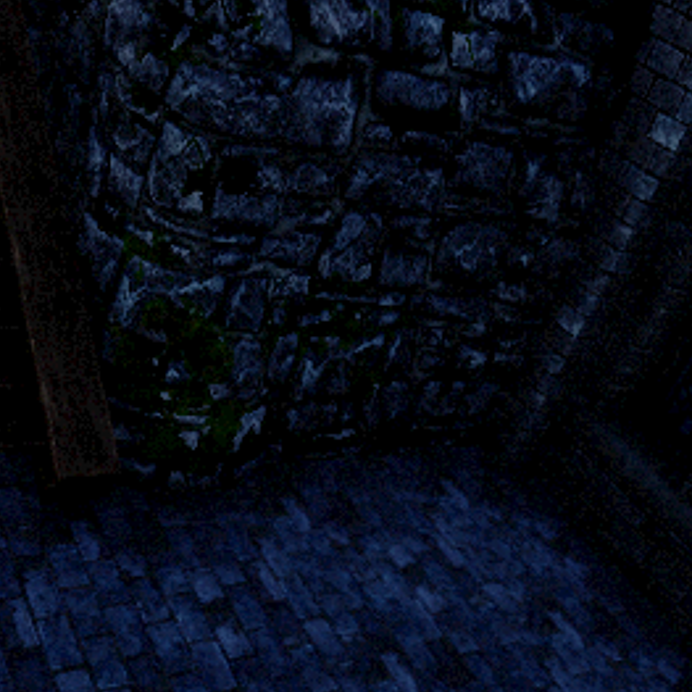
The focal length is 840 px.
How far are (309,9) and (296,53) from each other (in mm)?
230

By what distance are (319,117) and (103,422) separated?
220 centimetres

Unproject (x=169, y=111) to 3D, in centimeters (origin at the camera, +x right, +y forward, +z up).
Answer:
(-95, 500, 121)

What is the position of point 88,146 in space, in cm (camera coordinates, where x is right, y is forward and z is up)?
(-161, 577, 119)

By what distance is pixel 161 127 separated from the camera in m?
5.09

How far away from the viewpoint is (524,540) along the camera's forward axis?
651cm

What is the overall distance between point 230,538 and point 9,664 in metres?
1.68

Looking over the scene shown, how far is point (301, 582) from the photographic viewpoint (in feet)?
17.6

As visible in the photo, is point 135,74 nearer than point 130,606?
No

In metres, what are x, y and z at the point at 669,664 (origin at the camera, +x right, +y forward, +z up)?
(2.37, 5.71, -2.33)

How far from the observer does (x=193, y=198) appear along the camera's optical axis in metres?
5.17

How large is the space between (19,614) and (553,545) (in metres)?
4.04

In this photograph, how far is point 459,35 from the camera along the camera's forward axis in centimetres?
574

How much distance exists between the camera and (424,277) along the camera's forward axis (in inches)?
253

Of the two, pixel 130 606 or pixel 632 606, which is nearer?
pixel 130 606

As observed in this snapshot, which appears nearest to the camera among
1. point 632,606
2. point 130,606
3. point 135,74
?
point 130,606

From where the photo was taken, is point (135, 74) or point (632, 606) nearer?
point (135, 74)

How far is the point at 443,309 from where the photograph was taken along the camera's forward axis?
6609 millimetres

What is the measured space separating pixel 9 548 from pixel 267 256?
2.36 m

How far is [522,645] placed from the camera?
5.44 metres

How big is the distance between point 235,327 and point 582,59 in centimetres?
316

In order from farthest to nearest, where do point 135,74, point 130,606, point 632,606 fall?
point 632,606 → point 135,74 → point 130,606

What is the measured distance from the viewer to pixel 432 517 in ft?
21.1
